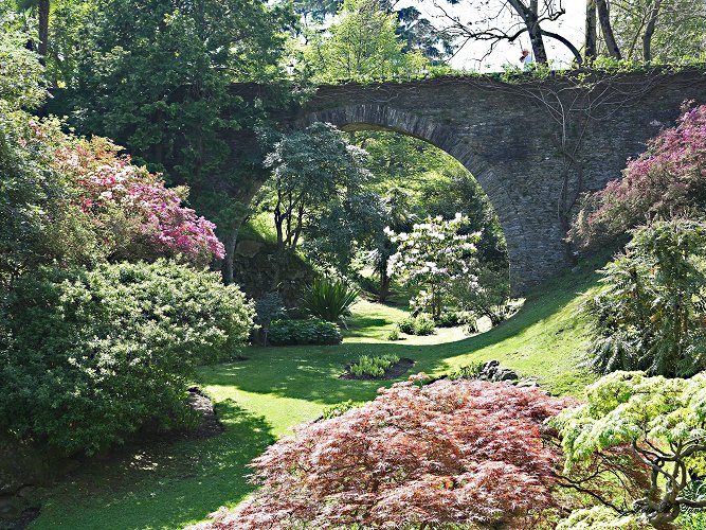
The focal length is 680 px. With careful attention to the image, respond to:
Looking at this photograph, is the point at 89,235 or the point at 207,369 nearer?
the point at 89,235

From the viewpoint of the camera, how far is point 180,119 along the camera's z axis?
14.0 m

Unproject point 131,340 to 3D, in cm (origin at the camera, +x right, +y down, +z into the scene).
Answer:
(-202, 69, 622)

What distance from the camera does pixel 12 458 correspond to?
5681 millimetres

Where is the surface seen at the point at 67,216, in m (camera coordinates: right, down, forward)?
(-2.94, -0.50, 7.02)

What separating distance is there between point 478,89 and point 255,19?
4923 mm

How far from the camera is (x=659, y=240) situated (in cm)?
620

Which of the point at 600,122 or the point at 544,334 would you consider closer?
the point at 544,334

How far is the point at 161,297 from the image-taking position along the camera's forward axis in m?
6.97

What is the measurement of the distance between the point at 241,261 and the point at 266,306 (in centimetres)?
295

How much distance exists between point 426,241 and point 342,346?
158 inches

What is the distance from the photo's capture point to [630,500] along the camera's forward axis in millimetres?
3954

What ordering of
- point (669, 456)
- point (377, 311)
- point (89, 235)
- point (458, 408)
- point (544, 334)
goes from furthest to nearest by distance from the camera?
point (377, 311)
point (544, 334)
point (89, 235)
point (458, 408)
point (669, 456)

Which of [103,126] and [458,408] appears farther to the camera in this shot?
[103,126]

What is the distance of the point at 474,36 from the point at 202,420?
492 inches

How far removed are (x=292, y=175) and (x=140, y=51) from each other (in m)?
4.45

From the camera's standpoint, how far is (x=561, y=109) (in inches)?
559

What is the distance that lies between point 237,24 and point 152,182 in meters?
6.04

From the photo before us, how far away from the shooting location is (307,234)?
14.5m

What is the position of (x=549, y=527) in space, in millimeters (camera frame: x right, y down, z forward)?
(1048, 1395, 3632)

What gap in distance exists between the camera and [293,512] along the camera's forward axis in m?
3.42

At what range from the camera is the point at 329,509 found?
3305 mm

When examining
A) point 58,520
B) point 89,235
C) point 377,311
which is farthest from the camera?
point 377,311
